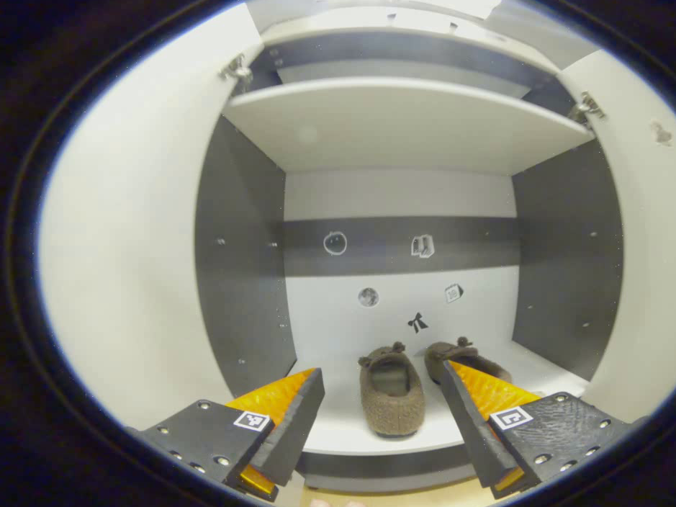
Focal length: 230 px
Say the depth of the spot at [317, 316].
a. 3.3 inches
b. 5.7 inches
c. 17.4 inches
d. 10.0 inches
c
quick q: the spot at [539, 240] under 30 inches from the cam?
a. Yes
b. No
a
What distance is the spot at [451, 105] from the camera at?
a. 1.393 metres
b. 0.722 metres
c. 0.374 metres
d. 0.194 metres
d
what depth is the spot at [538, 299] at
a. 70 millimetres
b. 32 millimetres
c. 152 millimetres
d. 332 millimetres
d
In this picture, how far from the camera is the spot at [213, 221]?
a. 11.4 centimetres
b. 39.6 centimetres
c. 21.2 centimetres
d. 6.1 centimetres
c
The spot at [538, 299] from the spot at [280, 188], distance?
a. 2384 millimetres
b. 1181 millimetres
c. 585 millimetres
c
